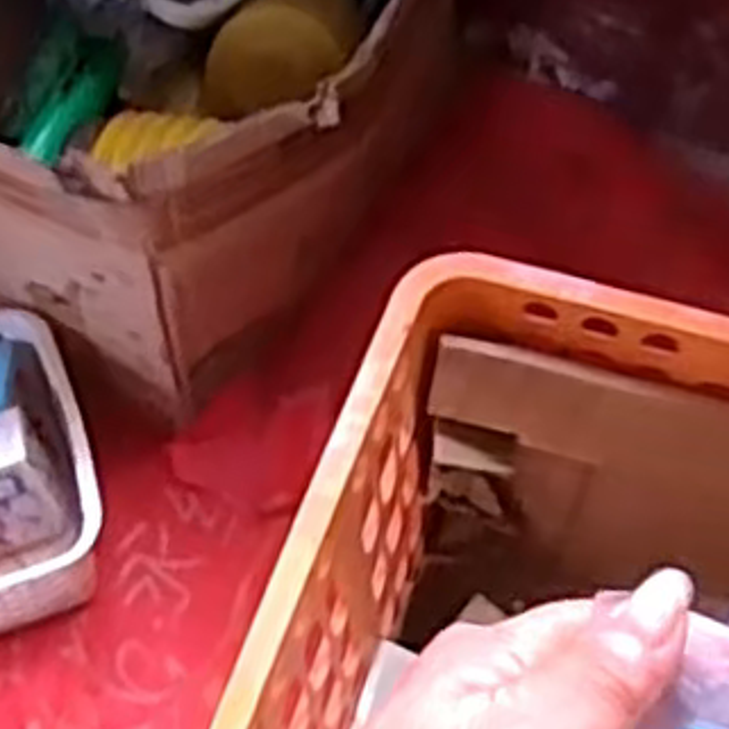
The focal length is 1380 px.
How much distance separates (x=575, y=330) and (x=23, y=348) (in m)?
0.42

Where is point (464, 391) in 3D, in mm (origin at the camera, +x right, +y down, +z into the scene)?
(50, 14, 687)

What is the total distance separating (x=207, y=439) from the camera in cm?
93.0

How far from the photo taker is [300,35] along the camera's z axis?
0.83m

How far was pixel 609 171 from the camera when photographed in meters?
1.06

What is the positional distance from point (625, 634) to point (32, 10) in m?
0.71

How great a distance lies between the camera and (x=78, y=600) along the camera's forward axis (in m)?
0.88

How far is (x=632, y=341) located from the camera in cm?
65.1

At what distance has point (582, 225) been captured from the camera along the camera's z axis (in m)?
1.08

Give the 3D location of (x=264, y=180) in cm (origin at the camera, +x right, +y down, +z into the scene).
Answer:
(-5.6, -10.3, 77.2)

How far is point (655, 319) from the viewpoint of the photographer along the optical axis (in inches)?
25.47

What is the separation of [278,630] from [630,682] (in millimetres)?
288

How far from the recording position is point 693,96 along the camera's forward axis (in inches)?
38.74

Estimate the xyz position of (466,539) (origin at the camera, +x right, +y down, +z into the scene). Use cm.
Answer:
(6.4, 11.0, 86.9)

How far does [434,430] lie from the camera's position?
700mm

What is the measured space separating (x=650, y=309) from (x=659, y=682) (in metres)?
0.36
